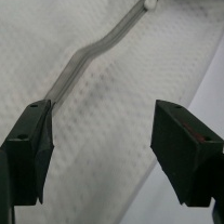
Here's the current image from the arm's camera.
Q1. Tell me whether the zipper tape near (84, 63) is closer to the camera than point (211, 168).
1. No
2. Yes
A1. 1.

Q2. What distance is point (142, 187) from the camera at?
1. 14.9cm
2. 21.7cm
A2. 1.

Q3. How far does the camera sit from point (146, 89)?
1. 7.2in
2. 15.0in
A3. 1.

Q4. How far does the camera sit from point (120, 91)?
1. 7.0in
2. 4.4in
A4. 1.

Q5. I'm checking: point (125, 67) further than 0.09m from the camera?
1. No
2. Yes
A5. 2.

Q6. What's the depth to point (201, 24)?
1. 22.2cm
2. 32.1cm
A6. 1.

